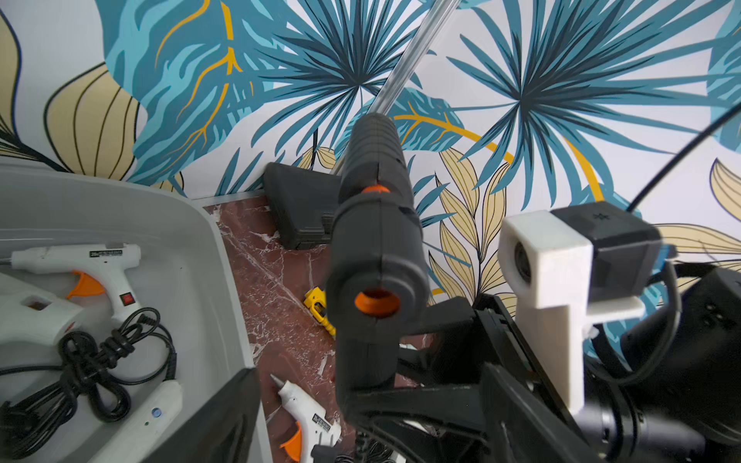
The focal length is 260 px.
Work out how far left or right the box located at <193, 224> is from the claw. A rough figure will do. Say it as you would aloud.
twenty-five centimetres to the left
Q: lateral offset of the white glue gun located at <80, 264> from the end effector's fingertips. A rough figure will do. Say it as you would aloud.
thirty-four centimetres to the left
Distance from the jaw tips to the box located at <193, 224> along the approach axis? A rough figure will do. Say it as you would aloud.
twenty-seven centimetres
